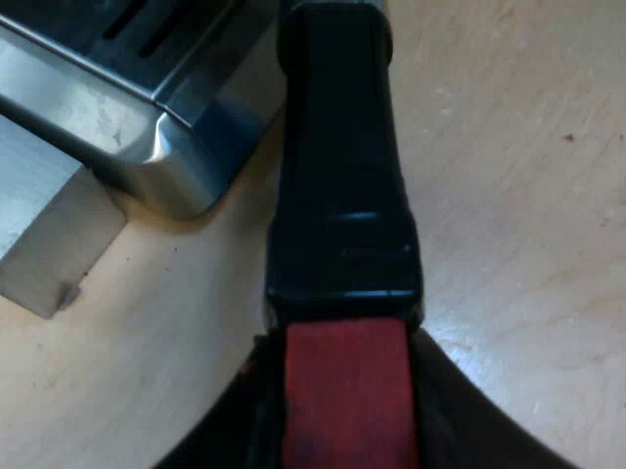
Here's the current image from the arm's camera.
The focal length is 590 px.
Question: checking depth order, the spot at (577, 138) or the spot at (63, 207) nearer the camera?
Answer: The spot at (63, 207).

Question: How far from the camera would you say the spot at (63, 420) is?
Answer: 0.222 m.

Question: Could you estimate how far the spot at (309, 410) is from the camera?
Answer: 0.088 m.

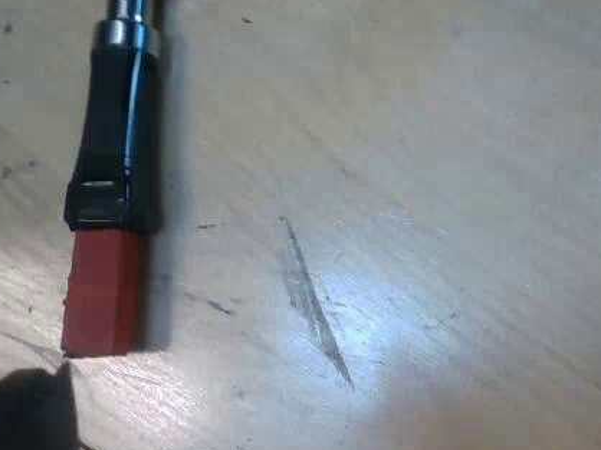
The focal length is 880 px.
Question: How far from the camera would you say the spot at (345, 214) is?
Answer: 0.333 m.

Question: Could you estimate how far the spot at (102, 92) is from the camera?
Answer: 0.336 m.

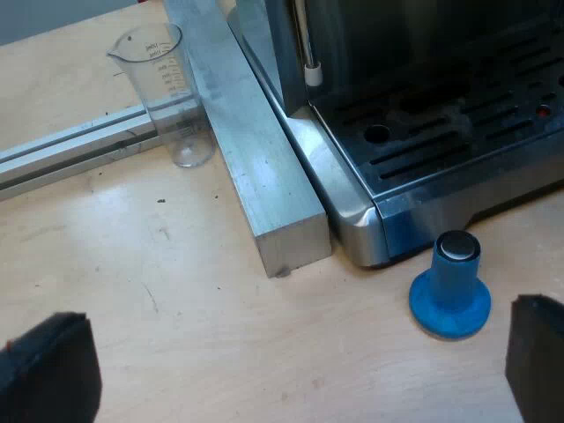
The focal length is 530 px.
Question: How far from the camera would you say the spot at (455, 293) is?
Answer: 0.316 m.

Question: Could you estimate how far the spot at (127, 398) is from the camera?
Answer: 0.348 m.

